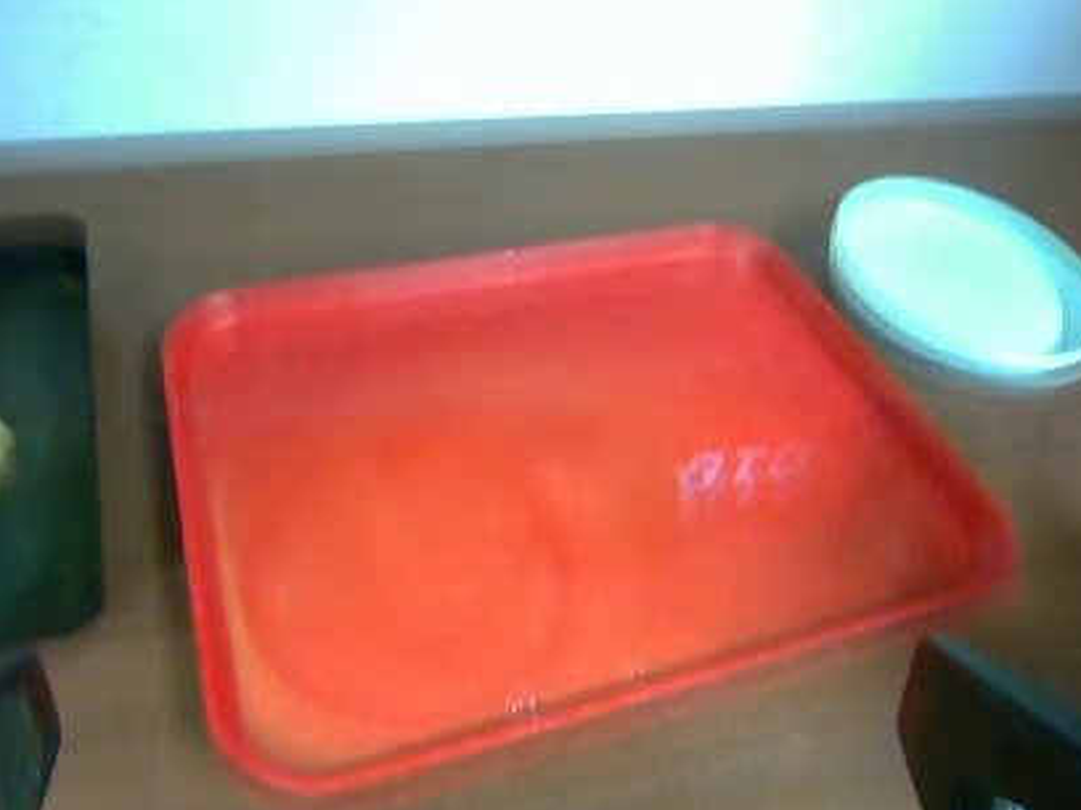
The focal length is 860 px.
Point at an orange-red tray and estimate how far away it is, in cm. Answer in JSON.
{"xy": [568, 477], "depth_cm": 45.9}
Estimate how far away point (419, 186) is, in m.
0.637
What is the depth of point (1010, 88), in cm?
84.0
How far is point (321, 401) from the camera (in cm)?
47.9
